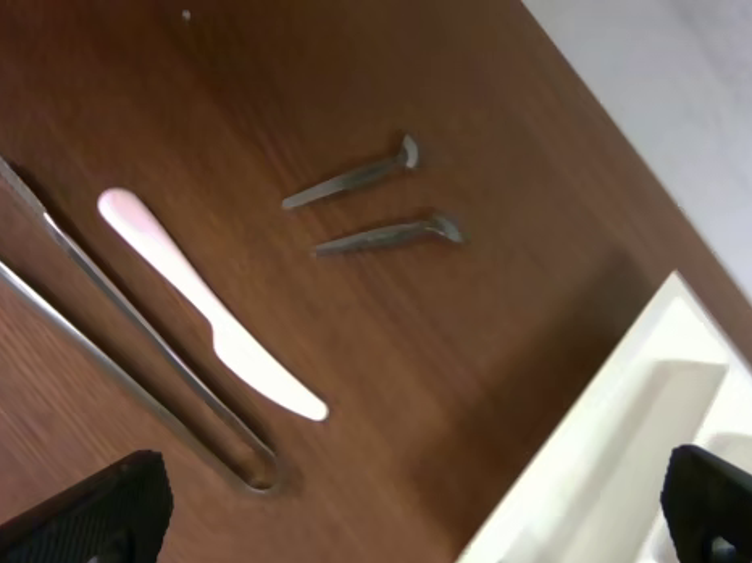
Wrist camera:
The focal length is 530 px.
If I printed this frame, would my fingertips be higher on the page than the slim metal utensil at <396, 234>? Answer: no
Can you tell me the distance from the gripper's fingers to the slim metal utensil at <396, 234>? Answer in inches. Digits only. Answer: 11.7
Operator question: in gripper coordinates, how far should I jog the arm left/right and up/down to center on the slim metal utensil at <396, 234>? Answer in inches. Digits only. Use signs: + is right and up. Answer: -0.7, -2.3
